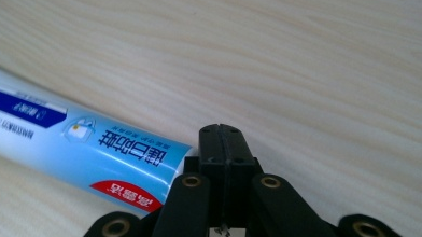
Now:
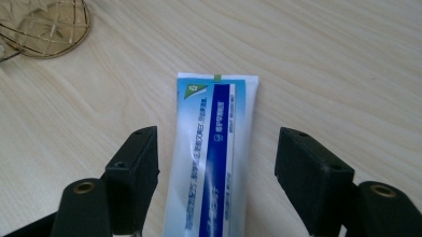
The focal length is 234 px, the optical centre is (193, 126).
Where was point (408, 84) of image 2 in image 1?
[225, 13]
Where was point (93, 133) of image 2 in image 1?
out of view
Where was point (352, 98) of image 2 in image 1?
[174, 33]
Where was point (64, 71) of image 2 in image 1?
out of view
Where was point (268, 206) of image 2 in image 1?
hidden
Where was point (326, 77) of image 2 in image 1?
[153, 19]
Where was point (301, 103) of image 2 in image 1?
[127, 46]
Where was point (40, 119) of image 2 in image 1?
out of view
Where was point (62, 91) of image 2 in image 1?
out of view
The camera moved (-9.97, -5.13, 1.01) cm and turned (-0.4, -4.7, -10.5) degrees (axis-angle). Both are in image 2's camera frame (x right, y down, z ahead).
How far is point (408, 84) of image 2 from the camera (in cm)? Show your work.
In image 1: (225, 13)
Lens distortion: small
Corrected for the turn = (225, 13) rotated by (0.4, 4.7, 10.5) degrees = (266, 19)
Parallax in x = 266 - 408 = -142 px
Pixels from centre = 266 - 193 = 73 px
Depth = (focal length * move right - pixels from centre * move ahead) / parallax = (234 * (-9.97) - 73 * 1.01) / (-142) = (-2332.98 - 73.73) / (-142) = -2406.71 / (-142) = 16.9 cm
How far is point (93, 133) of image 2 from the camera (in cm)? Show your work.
In image 1: out of view, so can't triangulate
Estimated depth ~ 16.3 cm
